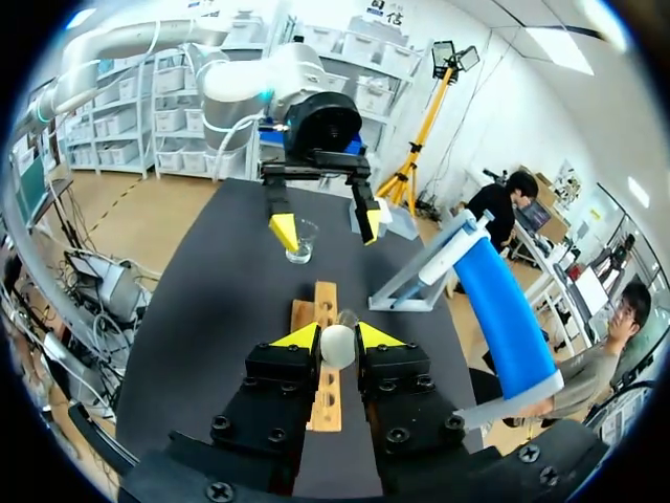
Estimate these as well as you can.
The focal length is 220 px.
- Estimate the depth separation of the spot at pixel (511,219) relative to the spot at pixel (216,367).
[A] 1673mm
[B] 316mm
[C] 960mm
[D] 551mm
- [C]
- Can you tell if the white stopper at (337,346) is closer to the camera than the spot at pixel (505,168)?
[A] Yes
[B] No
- [A]
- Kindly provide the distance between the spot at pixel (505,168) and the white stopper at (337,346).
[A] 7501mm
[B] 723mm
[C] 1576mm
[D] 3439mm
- [D]
